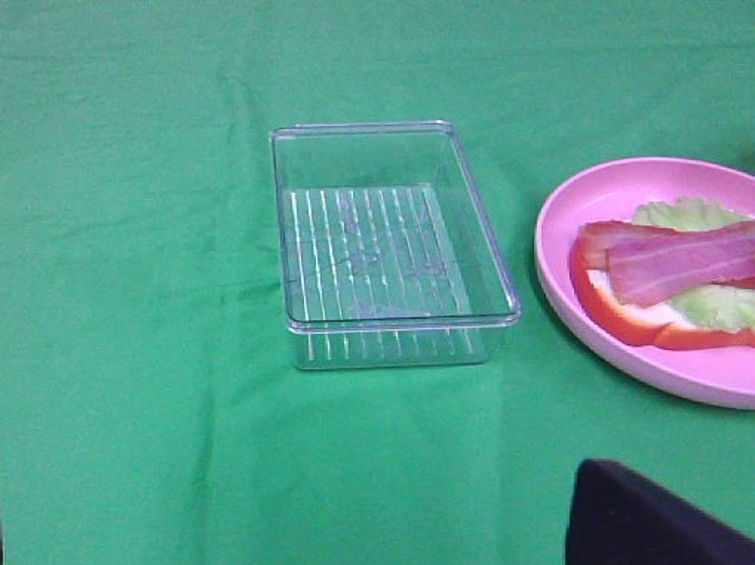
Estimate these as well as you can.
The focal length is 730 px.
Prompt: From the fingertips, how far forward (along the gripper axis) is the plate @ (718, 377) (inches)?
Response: 11.5

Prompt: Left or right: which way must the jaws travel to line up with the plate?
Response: right

